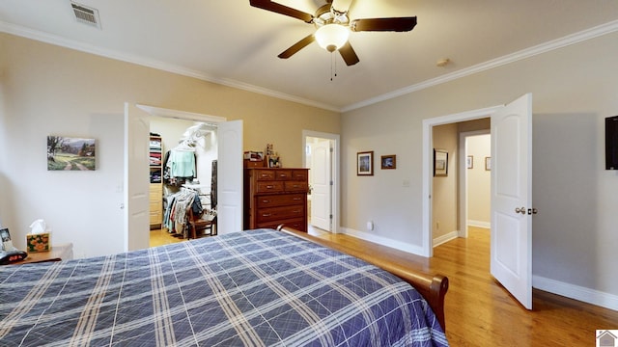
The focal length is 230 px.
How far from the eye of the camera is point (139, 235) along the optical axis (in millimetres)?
2707

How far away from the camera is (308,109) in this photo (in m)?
4.47

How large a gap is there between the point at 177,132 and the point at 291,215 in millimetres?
4319

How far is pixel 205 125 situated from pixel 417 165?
3.99m

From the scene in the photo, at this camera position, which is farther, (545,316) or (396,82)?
(396,82)

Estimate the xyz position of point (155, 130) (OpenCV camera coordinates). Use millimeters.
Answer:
(-3813, -1070, 5852)

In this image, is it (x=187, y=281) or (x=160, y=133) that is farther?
(x=160, y=133)

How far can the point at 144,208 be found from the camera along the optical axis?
9.27 feet

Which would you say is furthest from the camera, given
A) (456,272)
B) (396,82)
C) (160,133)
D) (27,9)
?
(160,133)

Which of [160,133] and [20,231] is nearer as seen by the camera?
[20,231]

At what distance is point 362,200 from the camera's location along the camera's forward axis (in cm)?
454

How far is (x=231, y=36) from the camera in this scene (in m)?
2.36

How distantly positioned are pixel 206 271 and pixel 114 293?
14.7 inches

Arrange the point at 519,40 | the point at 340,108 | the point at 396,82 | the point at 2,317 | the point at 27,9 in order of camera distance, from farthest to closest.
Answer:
the point at 340,108, the point at 396,82, the point at 519,40, the point at 27,9, the point at 2,317

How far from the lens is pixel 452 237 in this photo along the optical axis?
4488mm

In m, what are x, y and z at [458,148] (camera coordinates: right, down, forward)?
(2.91, -0.48, 4.57)

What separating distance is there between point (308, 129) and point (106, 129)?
2.93m

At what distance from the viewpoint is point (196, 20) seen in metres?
2.14

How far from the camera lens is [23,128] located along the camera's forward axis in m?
2.31

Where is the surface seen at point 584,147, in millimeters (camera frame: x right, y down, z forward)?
(2698, -250, 2299)

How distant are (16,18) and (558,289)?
5842 millimetres

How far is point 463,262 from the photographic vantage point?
3309 millimetres

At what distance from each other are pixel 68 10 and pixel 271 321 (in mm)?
2983
